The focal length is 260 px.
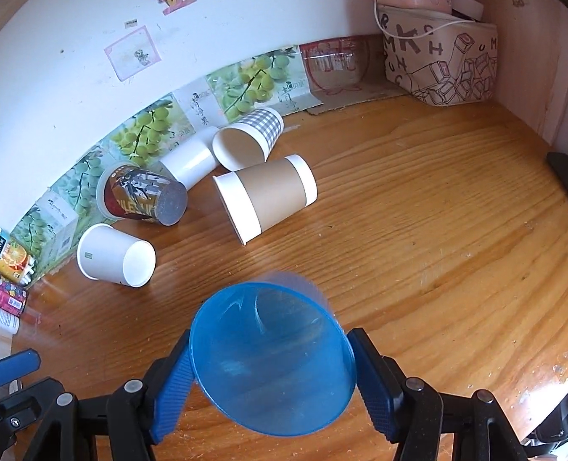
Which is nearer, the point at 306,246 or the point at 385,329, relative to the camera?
the point at 385,329

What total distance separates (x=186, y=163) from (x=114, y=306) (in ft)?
0.67

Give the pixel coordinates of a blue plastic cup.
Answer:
(271, 359)

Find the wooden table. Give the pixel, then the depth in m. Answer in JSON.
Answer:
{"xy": [439, 241], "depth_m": 0.212}

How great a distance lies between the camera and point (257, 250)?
0.841 feet

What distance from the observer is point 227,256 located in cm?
26.1

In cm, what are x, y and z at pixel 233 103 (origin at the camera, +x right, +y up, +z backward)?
(-8.4, 22.2, -40.5)

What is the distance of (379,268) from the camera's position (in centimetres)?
21.3

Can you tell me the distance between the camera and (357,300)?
20.1cm

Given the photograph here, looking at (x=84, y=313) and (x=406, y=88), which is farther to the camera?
(x=406, y=88)

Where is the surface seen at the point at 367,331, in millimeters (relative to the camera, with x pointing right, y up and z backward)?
(66, -77, -184)

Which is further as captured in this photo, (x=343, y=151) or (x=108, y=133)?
(x=108, y=133)

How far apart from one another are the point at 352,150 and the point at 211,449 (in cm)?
35.5

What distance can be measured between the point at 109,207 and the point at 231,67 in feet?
0.93

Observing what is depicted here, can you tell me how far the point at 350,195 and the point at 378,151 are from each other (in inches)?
3.41

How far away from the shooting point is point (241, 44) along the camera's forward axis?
32.9cm

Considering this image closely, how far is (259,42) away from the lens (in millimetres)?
334

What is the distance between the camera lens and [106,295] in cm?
27.8

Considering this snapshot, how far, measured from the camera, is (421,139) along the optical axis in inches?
11.82
